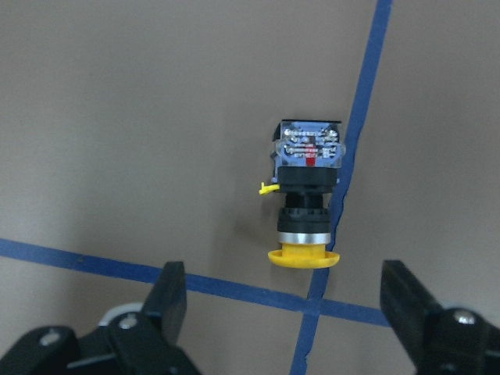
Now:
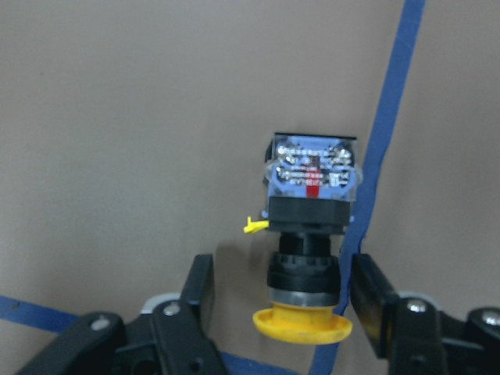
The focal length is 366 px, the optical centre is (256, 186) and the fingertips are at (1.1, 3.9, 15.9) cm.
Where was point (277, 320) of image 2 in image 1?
[287, 254]
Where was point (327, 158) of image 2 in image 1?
[320, 137]
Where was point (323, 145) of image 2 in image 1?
[317, 128]
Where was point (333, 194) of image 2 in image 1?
[325, 163]
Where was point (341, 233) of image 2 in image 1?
[330, 192]
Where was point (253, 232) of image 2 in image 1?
[266, 193]
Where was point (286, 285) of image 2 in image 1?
[293, 229]
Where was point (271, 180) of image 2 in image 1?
[280, 154]
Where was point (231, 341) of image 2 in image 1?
[249, 275]
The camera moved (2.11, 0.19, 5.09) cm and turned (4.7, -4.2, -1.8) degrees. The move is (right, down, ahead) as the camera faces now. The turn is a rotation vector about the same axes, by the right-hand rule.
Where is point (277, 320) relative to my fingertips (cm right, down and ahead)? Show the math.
Match in image 1: (287, 254)
Lens distortion: small
Corrected for the turn = (287, 254) rotated by (-4.7, 4.2, 1.8) degrees = (312, 288)
Shift in x = 312 - 277 = 35 px
Pixels from centre = 312 - 256 = 56 px
Depth = (focal length · move right - pixels from centre · move ahead) / shift = (366 · 2.11 - 56 · 5.09) / 35 = (772.26 - 285.04) / 35 = 487.22 / 35 = 13.9 cm
Right of the camera = (x - centre x) · depth / focal length = (277 - 256) · 13.9 / 366 = 0.8 cm
Down from the camera = (y - centre y) · depth / focal length = (320 - 186) · 13.9 / 366 = 5.1 cm
From the fingertips = (right, down, depth) - fingertips = (0.8, 5.1, 13.9) - (1.1, 3.9, 15.9) = (-0.3, 1.2, -2.0) cm
Would the fingertips close on that exact spot? yes
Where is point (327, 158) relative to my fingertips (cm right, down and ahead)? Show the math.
Match in image 1: (320, 137)
Lens distortion: small
Corrected for the turn = (320, 137) rotated by (-4.7, 4.2, 1.8) degrees = (349, 169)
Shift in x = 349 - 327 = 22 px
Pixels from centre = 349 - 256 = 93 px
Depth = (focal length · move right - pixels from centre · move ahead) / shift = (366 · 2.11 - 93 · 5.09) / 22 = (772.26 - 473.37) / 22 = 298.89 / 22 = 13.6 cm
Right of the camera = (x - centre x) · depth / focal length = (327 - 256) · 13.6 / 366 = 2.6 cm
Down from the camera = (y - centre y) · depth / focal length = (158 - 186) · 13.6 / 366 = -1.0 cm
From the fingertips = (right, down, depth) - fingertips = (2.6, -1.0, 13.6) - (1.1, 3.9, 15.9) = (1.5, -4.9, -2.3) cm
Would the fingertips close on that exact spot? no
